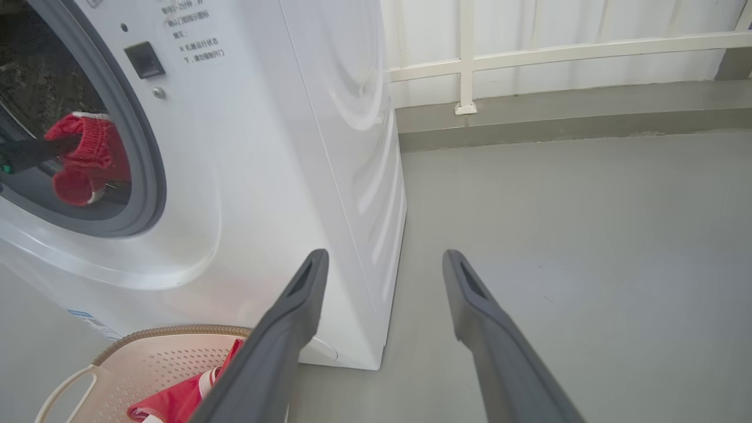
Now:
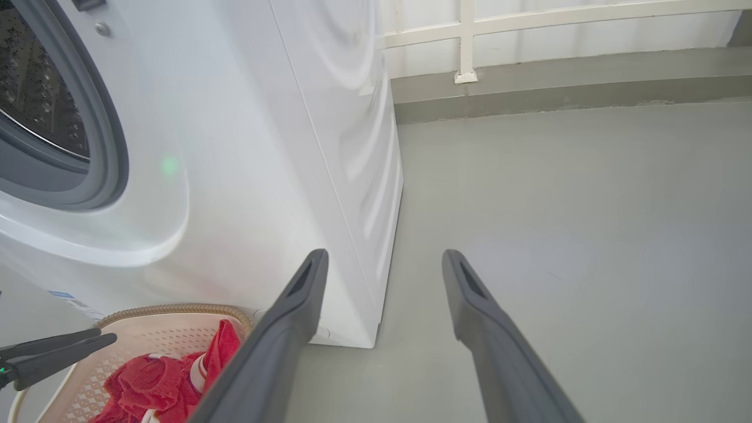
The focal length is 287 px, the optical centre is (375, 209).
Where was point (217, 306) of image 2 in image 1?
[232, 328]
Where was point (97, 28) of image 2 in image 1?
[155, 92]
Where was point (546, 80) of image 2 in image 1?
[542, 112]
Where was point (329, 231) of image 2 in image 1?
[342, 260]
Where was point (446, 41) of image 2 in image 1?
[447, 76]
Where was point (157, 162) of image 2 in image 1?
[192, 198]
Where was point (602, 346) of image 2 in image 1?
[597, 370]
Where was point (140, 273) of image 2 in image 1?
[163, 295]
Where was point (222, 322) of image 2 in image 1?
[236, 342]
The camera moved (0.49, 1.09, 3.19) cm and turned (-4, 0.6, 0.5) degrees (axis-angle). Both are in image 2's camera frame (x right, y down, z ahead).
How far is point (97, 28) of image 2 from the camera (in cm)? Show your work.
Same point in image 1: (155, 92)
Lens distortion: too large to triangulate
Estimated depth ≈ 16.1 cm
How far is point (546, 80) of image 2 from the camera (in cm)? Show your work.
Same point in image 1: (542, 112)
Lens distortion: small
With the camera's turn undone = (542, 112) rotated by (4, -0.6, -0.5) degrees = (541, 88)
Shift in y = 88 − 80 = 8 px, too small to triangulate
Estimated depth ≈ 76.8 cm
